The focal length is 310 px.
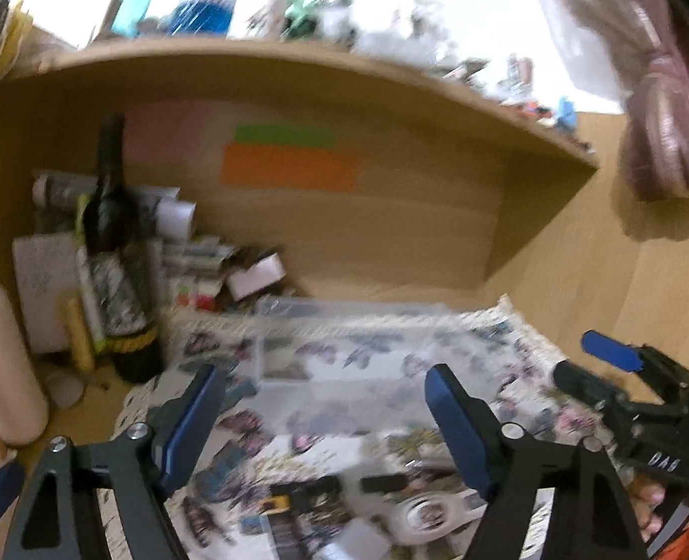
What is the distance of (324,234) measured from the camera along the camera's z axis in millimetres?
487

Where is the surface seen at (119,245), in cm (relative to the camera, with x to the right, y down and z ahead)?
(-21.0, -3.4, 23.0)

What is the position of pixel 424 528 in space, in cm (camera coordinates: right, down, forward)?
(6.1, 17.6, 16.1)

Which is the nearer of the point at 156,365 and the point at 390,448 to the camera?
the point at 390,448

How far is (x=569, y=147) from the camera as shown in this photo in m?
0.301

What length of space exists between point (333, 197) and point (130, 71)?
1.124ft

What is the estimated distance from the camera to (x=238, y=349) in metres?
0.368

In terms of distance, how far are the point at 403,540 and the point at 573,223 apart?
0.493 meters

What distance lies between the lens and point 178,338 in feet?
1.138

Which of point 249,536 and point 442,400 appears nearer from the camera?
point 442,400

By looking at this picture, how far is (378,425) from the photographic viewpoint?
28.0 centimetres

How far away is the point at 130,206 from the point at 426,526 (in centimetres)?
37.8

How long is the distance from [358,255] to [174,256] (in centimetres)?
29.8

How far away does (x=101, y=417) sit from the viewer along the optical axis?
0.727 feet

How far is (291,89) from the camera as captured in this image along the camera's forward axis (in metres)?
0.309

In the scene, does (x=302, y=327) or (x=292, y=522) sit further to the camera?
(x=302, y=327)

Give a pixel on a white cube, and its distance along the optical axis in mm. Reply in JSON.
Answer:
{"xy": [358, 547], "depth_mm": 143}

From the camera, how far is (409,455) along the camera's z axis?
10.24 inches

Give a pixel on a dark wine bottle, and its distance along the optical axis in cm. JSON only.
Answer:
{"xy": [117, 264], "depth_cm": 23.1}
